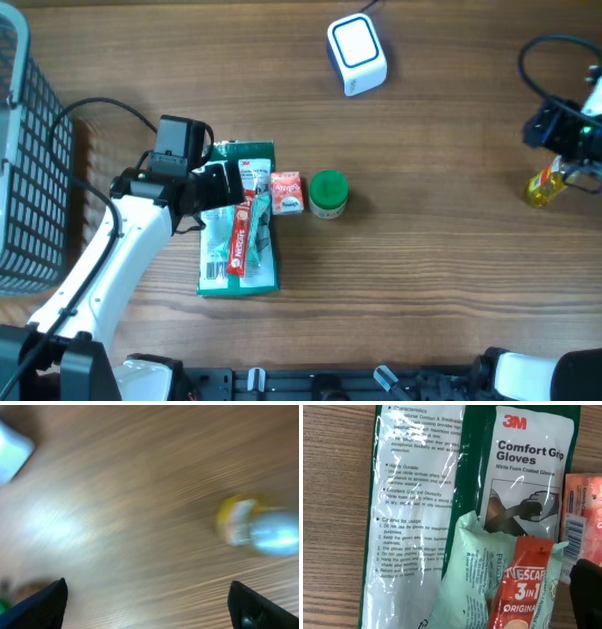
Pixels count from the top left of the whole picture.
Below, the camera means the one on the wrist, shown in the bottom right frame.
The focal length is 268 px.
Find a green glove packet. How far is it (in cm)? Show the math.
Position in the image: (417, 481)
Endpoints: (370, 476), (560, 498)
Size in pixels = √((560 - 370)² + (498 - 476)²) = 191 px
True size ≈ 12.5 cm
Distance = focal length × true size / size in pixels = 268 × 12.5 / 191 = 17.5 cm
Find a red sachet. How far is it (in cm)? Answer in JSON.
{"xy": [520, 588], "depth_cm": 13.1}
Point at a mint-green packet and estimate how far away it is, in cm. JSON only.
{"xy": [471, 571], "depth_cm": 13.9}
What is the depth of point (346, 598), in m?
0.18
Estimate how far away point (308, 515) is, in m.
0.17
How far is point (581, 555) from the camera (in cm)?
16.7
